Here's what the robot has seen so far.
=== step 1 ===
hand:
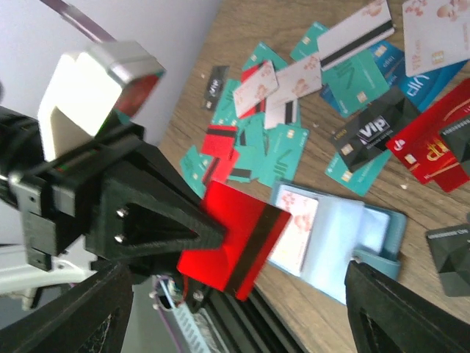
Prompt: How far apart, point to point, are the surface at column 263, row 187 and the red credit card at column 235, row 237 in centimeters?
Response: 22.2 cm

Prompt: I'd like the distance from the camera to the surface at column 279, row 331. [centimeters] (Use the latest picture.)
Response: 34.2 cm

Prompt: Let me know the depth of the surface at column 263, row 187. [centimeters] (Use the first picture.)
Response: 39.9 cm

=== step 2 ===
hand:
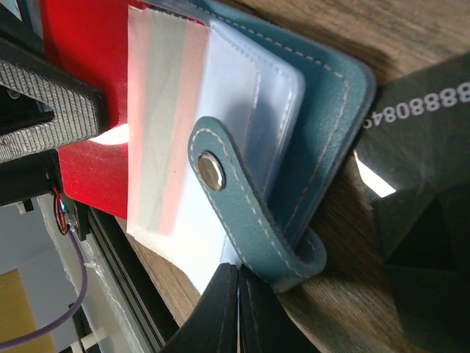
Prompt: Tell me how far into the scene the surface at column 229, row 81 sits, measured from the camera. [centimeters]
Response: 7.2 cm

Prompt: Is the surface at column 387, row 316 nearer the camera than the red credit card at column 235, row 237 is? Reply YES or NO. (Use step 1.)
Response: YES

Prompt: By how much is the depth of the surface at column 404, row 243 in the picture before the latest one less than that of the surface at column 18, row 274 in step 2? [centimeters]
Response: 277.9 cm

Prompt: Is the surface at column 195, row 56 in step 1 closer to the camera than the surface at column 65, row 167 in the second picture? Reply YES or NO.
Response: NO

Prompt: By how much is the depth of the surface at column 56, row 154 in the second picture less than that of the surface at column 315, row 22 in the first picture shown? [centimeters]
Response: 6.7 cm

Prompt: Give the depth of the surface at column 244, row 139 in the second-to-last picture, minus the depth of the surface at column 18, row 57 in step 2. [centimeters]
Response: 35.3 cm

